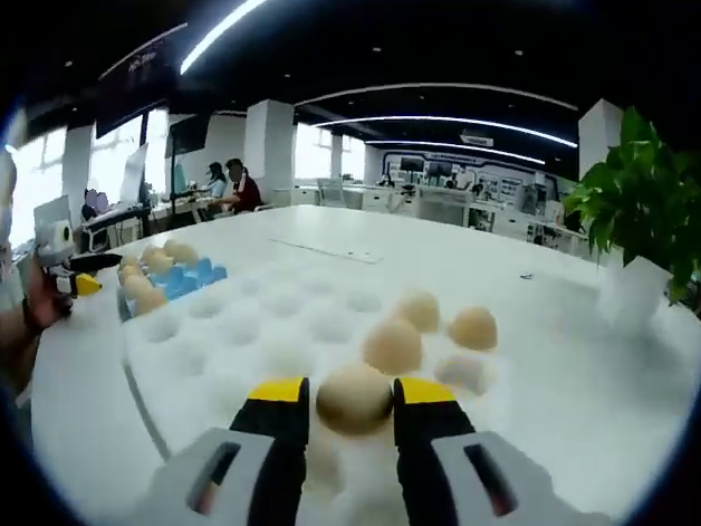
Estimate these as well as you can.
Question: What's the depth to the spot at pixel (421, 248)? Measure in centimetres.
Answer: Approximately 53 centimetres.

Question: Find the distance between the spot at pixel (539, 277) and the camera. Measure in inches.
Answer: It's about 15 inches away.

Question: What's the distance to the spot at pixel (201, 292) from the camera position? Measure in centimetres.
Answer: I'd estimate 21 centimetres.

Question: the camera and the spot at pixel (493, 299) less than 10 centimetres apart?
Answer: no

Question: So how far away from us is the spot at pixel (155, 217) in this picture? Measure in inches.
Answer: It's 64 inches away.

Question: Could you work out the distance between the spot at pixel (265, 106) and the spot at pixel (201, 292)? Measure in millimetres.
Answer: It comes to 4674 millimetres.

